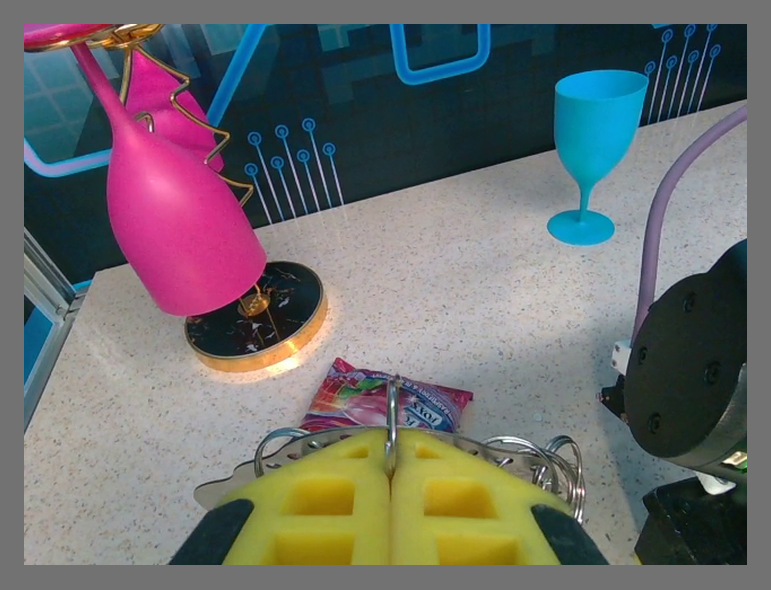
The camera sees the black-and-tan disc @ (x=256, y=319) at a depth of 0.466 metres.
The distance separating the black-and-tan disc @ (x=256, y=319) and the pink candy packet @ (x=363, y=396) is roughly 0.169 metres.
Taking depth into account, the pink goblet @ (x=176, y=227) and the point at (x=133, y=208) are 0.024 metres apart.
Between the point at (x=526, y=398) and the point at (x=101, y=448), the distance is 0.383 metres.
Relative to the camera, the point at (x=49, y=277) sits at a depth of 0.601 metres.
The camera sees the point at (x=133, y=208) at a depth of 0.251 metres.
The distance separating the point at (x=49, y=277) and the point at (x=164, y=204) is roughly 0.484 metres.
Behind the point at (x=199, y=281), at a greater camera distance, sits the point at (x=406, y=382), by 0.083 metres.
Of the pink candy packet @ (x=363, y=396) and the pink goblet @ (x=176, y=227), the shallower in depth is the pink goblet.
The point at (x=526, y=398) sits 0.367 metres from the camera.
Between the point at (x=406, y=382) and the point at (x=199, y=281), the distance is 0.180 metres.
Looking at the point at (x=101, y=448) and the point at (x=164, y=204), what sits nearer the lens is the point at (x=164, y=204).
